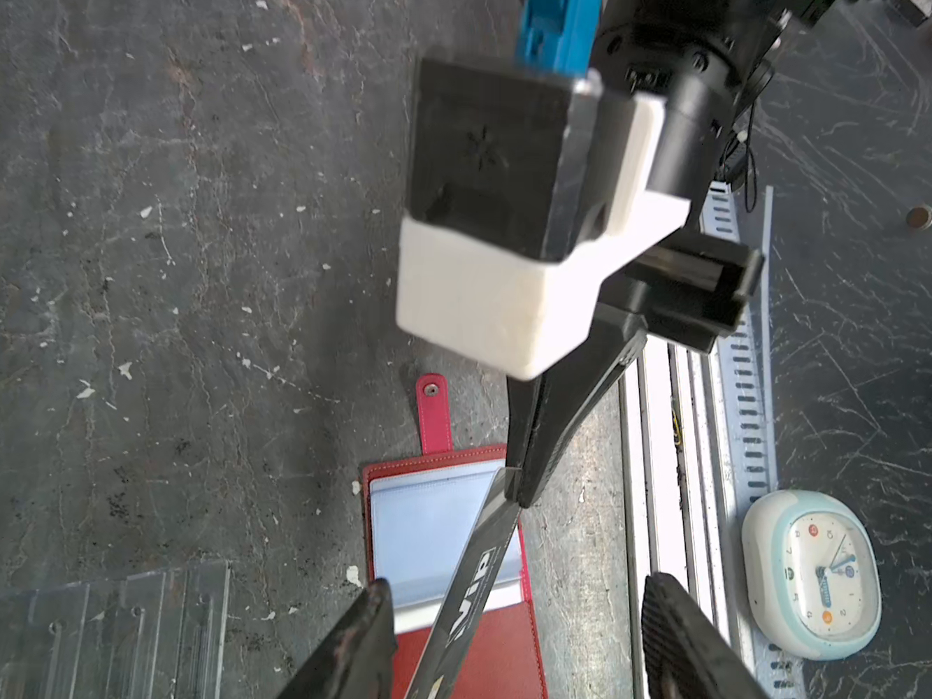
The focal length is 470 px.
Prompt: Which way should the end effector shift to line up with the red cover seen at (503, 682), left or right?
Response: left

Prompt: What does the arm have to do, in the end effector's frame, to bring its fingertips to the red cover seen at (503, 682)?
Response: left: 1.0 centimeters, down: 23.3 centimeters and forward: 11.8 centimeters

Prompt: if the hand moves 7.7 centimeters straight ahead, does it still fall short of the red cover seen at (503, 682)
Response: yep

